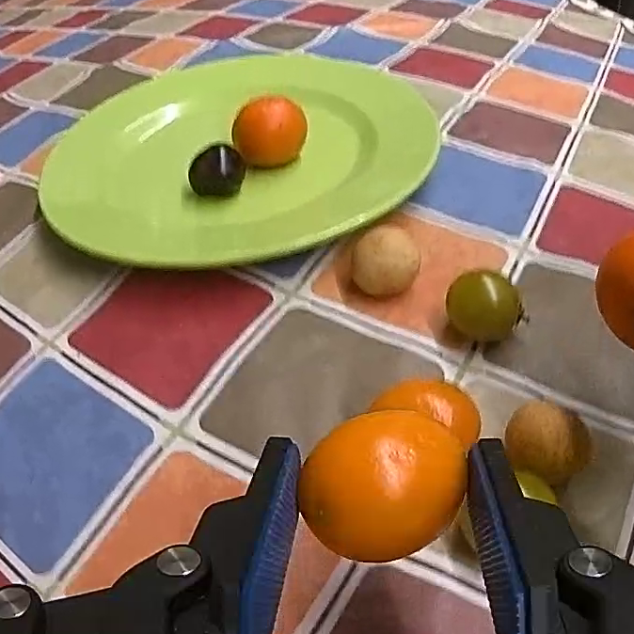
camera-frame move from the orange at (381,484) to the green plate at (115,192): 140 mm to the left, 93 mm up and 170 mm forward
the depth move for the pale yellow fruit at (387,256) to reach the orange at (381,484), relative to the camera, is closer
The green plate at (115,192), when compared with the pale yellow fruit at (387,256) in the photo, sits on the left.
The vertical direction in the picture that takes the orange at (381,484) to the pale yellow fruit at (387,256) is up.
